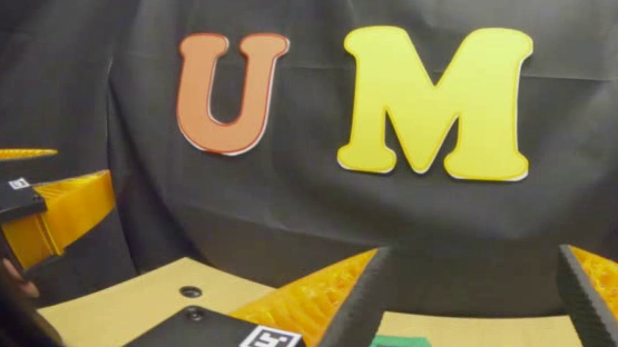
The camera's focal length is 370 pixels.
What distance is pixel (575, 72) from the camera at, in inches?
18.1 inches.
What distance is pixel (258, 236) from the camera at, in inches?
31.4 inches.
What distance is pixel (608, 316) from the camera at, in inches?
2.7 inches.
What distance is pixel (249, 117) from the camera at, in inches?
29.9 inches.
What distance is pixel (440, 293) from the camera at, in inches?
26.0 inches.
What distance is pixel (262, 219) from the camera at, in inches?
30.8 inches.
